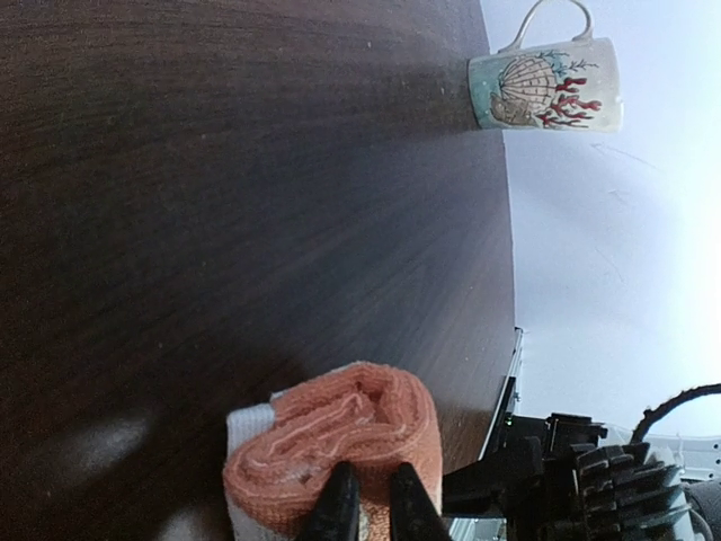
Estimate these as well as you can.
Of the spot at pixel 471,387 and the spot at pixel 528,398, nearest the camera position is the spot at pixel 471,387.
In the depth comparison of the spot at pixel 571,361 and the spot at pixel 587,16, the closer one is the spot at pixel 587,16.
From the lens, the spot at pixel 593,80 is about 24.9 centimetres away.
